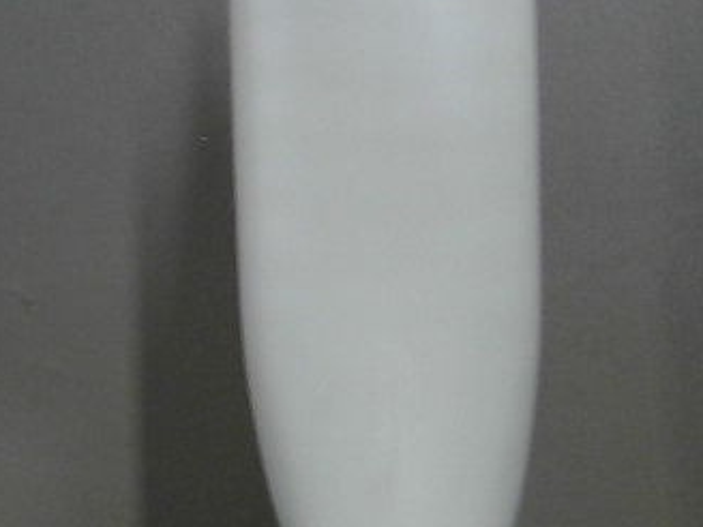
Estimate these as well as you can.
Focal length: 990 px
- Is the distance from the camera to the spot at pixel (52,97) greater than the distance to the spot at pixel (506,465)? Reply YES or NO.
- YES
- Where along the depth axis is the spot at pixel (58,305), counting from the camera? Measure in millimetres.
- 261 mm
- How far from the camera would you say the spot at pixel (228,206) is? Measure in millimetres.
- 261 mm
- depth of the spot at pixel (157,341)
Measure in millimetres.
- 260 mm
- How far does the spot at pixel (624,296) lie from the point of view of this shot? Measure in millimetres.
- 261 mm
